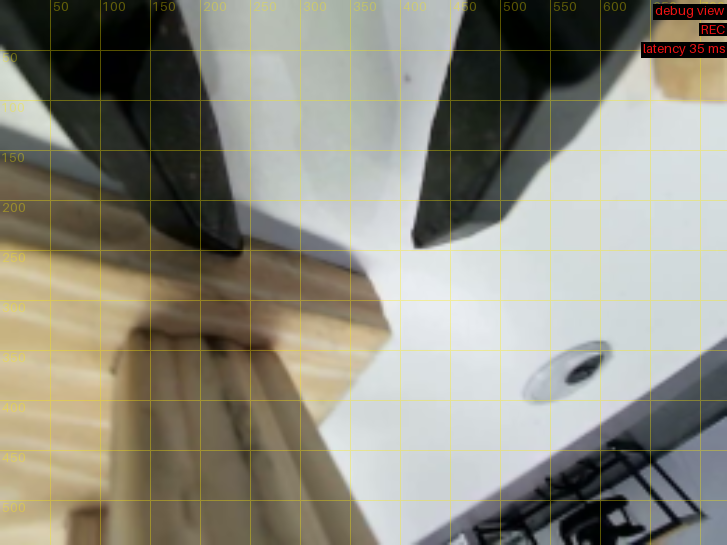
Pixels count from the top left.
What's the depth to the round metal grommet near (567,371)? 24 cm.
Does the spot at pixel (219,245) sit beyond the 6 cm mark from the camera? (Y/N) Y.
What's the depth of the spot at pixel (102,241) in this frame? 8 cm.
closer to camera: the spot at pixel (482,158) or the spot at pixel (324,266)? The spot at pixel (482,158).
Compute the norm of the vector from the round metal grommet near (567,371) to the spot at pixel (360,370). 20 cm.
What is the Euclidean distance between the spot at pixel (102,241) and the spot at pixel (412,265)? 11 cm.
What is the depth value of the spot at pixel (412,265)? 14 cm.
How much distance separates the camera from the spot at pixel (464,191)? 7 cm.
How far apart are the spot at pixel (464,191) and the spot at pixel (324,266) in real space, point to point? 7 cm.
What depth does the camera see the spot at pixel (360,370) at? 13 cm.
